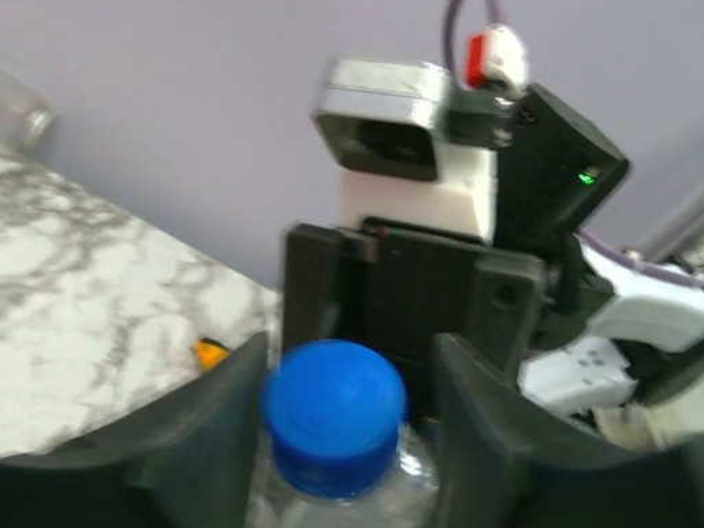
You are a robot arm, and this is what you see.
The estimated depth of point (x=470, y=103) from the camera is 7 inches.
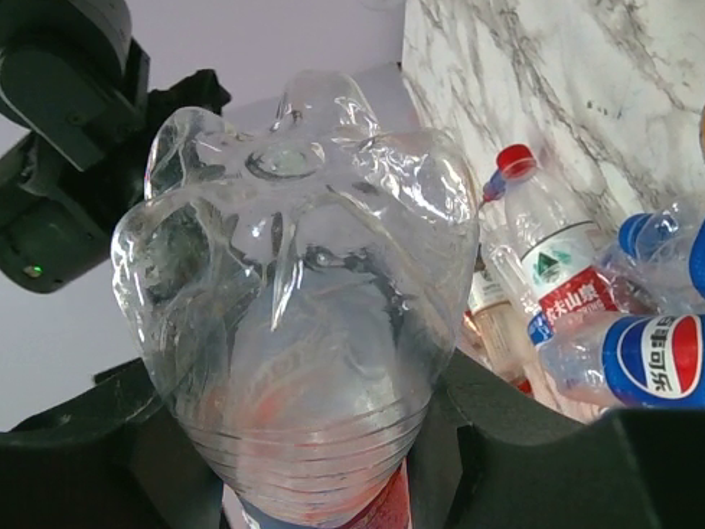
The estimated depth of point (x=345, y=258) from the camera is 3 inches.
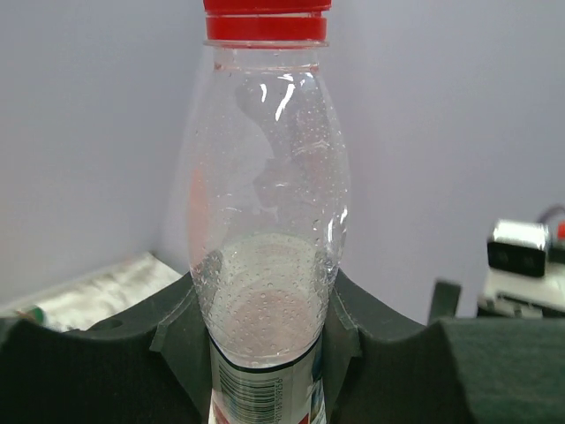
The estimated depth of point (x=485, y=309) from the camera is 12 inches.
